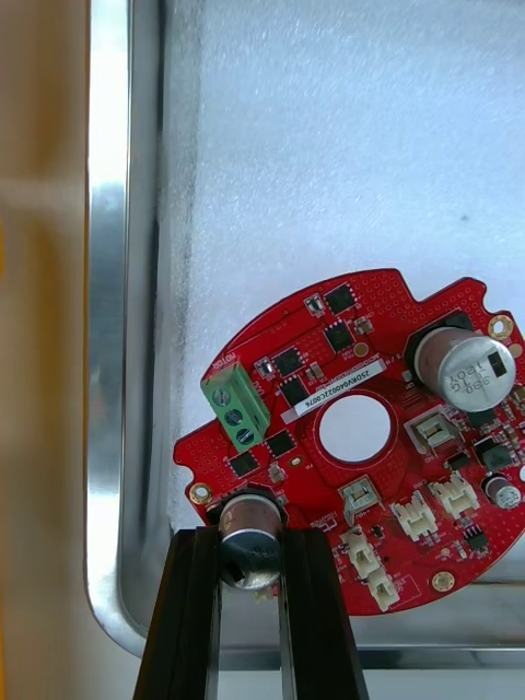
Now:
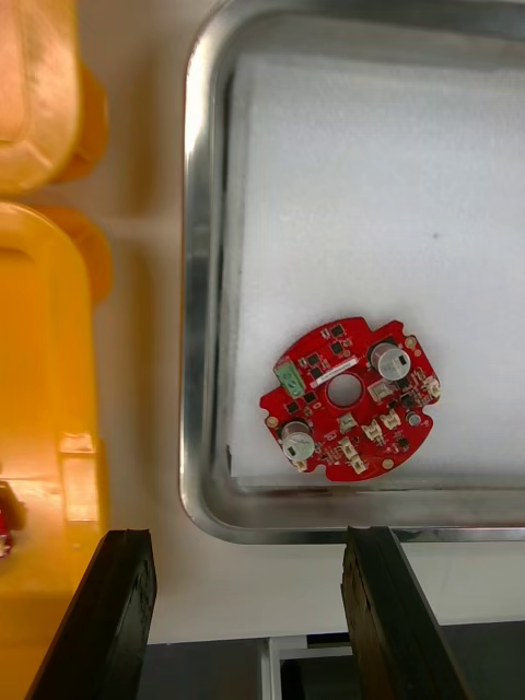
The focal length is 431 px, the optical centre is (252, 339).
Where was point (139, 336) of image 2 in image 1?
[44, 350]
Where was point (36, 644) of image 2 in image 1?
out of view
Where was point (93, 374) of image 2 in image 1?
out of view
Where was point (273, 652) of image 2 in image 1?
out of view
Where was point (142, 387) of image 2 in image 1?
[49, 424]
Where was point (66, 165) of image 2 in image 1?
out of view
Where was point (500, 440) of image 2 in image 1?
out of view
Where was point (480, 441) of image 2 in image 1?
out of view
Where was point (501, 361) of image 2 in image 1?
out of view
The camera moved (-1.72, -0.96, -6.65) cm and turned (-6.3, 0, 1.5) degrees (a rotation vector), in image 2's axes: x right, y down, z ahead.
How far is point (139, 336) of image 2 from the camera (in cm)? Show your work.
Same point in image 1: (44, 350)
Lens distortion: small
Without the rotation = (44, 350) rotated by (6.3, 0, -1.5) degrees = (43, 308)
Parallax in x = 43 - 139 = -96 px
Pixels from centre = 43 - 252 = -209 px
Depth = (focal length · move right - pixels from centre · move ahead) / parallax = (431 · (-1.72) - (-209) · (-6.65)) / (-96) = (-741.32 - 1389.85) / (-96) = -2131.17 / (-96) = 22.2 cm
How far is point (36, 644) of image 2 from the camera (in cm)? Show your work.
Same point in image 1: out of view, so can't triangulate
Depth by eye ≈ 28.2 cm
